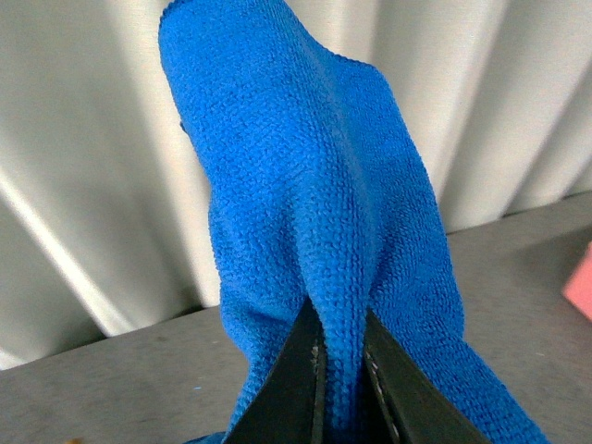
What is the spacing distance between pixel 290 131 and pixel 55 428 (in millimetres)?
517

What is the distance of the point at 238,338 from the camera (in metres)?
0.108

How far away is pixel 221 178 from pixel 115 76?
0.286 m

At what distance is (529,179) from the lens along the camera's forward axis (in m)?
0.596

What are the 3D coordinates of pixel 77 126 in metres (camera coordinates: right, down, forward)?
(-0.195, -0.090, 0.327)

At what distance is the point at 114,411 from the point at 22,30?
416 millimetres

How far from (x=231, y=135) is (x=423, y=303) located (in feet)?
0.261

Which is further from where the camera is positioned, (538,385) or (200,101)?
(538,385)

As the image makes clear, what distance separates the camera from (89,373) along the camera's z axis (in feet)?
1.605

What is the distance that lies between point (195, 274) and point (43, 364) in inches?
9.34

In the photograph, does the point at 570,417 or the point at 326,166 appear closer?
the point at 326,166

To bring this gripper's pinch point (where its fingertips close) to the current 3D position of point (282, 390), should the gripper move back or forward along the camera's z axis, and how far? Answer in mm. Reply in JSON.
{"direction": "back", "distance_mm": 38}

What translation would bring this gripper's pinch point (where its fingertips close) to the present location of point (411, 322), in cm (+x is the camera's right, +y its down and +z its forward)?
(2.6, 0.7, 0.9)

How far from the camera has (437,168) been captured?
0.494m

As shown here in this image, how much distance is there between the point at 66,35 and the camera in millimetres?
294

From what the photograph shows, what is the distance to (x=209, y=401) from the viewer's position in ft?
1.507

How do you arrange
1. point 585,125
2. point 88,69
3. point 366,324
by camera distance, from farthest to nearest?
point 585,125 → point 88,69 → point 366,324

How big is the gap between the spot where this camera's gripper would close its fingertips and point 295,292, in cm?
1.3

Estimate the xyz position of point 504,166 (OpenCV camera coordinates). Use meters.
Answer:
(0.321, -0.093, 0.564)

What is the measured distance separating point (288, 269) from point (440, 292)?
0.196 ft

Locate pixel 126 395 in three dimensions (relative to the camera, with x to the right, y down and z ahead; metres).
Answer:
(-0.216, 0.214, 0.467)

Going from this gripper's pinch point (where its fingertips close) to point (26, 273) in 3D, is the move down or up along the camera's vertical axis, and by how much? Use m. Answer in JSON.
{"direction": "down", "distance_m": 0.032}

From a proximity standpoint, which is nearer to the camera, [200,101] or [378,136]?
[200,101]

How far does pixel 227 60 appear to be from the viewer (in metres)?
0.120

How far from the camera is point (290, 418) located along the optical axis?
0.059m

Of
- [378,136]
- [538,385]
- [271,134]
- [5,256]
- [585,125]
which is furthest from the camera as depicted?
[585,125]

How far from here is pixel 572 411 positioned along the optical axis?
43.7 cm
